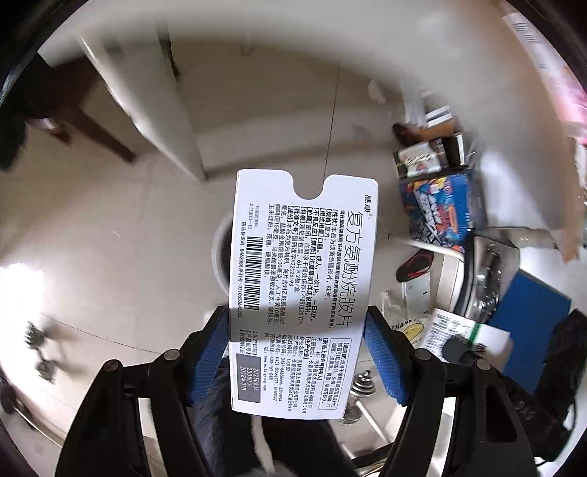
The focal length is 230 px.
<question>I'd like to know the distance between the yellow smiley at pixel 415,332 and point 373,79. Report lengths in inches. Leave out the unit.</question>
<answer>42.5</answer>
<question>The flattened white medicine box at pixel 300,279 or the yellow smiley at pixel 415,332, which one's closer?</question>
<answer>flattened white medicine box</answer>
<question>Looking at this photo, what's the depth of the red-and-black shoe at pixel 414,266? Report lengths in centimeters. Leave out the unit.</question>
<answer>85.0</answer>
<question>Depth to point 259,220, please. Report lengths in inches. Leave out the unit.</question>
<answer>4.4</answer>
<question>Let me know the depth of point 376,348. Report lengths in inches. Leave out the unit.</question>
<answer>3.6</answer>
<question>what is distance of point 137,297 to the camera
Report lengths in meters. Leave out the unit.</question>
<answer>0.638</answer>
